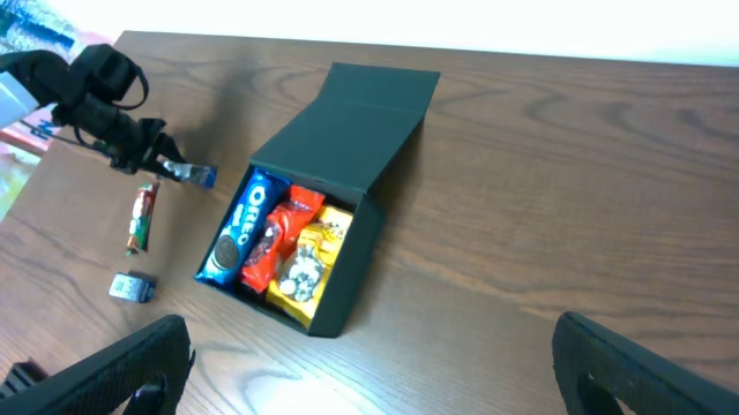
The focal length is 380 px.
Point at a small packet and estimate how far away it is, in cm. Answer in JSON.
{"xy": [296, 211], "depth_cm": 51.9}
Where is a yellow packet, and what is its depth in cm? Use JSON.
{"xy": [296, 288], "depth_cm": 47.9}
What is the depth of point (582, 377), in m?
0.08
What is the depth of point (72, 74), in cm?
49.9
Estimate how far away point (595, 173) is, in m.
0.45
